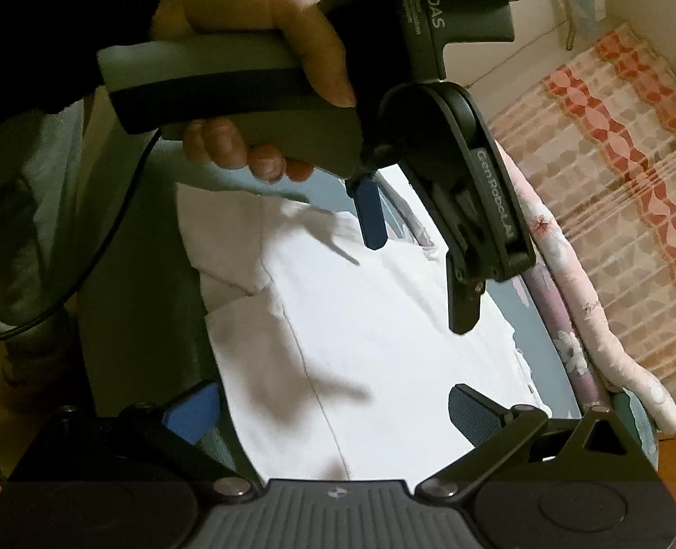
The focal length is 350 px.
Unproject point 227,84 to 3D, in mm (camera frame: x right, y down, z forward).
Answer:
(-43, -76, 120)

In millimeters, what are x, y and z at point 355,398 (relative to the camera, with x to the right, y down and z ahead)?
(10, 73, 199)

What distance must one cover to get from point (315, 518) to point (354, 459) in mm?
141

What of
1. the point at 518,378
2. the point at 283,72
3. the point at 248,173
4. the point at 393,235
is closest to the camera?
the point at 283,72

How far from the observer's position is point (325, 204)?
1.003 feet

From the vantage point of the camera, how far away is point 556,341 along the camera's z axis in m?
0.963

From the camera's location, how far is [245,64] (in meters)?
0.117

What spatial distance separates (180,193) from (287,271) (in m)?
0.082

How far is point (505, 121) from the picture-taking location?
249.1 cm

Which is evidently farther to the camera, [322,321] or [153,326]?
[322,321]

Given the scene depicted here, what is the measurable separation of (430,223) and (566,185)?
7.736ft

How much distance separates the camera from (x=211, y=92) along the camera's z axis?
11.9 cm

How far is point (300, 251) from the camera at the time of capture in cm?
23.8

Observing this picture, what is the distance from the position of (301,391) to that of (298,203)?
14.8 cm

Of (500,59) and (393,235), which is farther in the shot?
(500,59)

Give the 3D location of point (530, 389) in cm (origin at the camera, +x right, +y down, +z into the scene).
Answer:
(31.1, 17.9, 48.3)

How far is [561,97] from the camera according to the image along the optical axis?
215.0 centimetres

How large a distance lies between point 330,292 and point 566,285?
106.7 centimetres

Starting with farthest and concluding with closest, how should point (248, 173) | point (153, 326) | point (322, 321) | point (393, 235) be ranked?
point (393, 235)
point (248, 173)
point (322, 321)
point (153, 326)

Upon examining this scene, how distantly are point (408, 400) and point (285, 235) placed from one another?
0.143 m

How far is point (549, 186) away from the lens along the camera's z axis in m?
2.250

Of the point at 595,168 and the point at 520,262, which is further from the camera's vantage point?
the point at 595,168

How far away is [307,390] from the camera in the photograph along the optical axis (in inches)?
6.96
